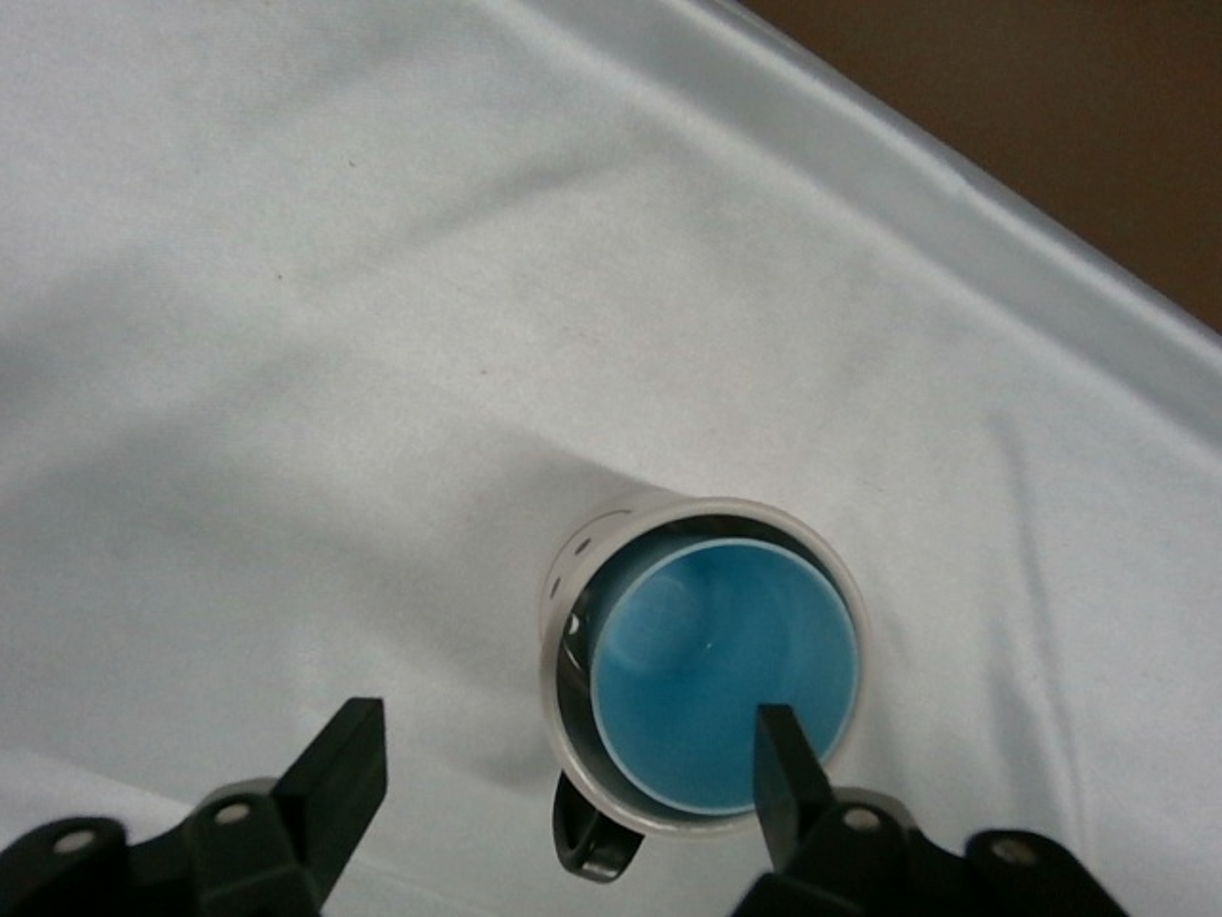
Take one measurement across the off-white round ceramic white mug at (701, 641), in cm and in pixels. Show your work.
Actual size ≈ 9.1 cm
Endpoints: (687, 496), (721, 827)
Apparent size = √((721 - 687)² + (827 - 496)²) = 333 px
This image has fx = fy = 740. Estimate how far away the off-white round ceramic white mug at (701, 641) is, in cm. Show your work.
Depth = focal length · actual size / apparent size = 740 · 9.1 / 333 = 20.2 cm
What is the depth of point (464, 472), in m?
0.272
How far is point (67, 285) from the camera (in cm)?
24.8
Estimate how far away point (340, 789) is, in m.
0.130
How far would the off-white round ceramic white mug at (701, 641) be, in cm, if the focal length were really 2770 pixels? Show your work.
Depth = focal length · actual size / apparent size = 2770 · 9.1 / 333 = 75.7 cm
